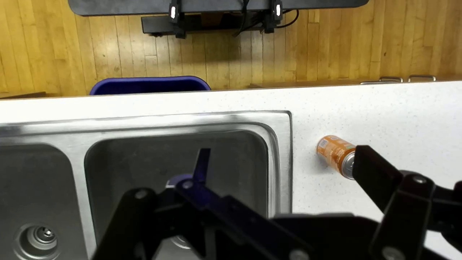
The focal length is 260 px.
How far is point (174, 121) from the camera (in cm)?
48.9
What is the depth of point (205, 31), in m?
1.259
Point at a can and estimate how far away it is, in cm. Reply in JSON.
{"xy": [334, 149], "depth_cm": 50.9}
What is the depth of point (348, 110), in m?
0.557
